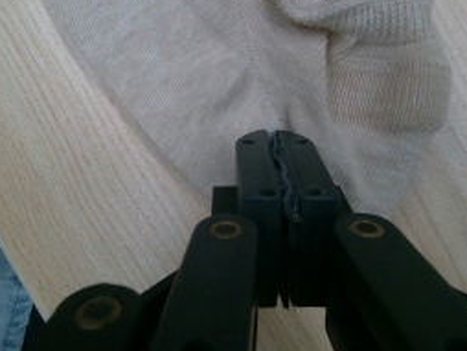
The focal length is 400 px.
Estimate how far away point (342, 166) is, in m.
0.111
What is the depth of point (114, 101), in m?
0.116
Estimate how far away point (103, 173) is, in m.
0.115
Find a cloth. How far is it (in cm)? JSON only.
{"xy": [238, 37], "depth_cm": 11.4}
